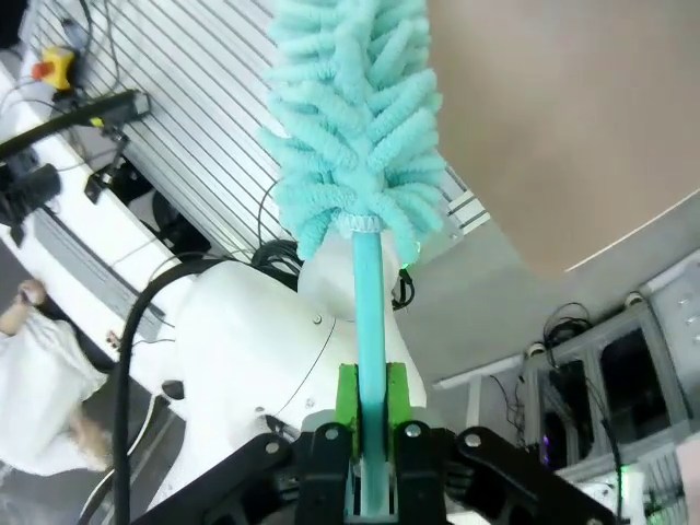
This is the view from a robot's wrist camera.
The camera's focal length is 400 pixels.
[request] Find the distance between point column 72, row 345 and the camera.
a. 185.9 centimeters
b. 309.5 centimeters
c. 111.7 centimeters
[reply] c.
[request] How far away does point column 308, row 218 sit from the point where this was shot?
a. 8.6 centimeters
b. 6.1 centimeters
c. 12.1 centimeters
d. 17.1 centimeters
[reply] c.
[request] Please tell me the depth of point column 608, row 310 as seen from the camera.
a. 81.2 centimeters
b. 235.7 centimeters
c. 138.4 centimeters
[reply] c.
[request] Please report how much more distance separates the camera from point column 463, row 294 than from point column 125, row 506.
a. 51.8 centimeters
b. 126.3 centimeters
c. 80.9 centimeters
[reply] b.
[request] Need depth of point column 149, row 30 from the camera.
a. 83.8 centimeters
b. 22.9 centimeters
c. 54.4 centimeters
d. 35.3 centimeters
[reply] c.
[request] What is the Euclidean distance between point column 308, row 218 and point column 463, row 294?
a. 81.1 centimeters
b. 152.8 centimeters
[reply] b.
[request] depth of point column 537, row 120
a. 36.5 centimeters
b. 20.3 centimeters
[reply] a.
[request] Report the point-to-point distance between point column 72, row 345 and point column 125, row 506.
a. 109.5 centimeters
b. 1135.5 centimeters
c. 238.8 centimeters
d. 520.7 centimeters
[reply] a.
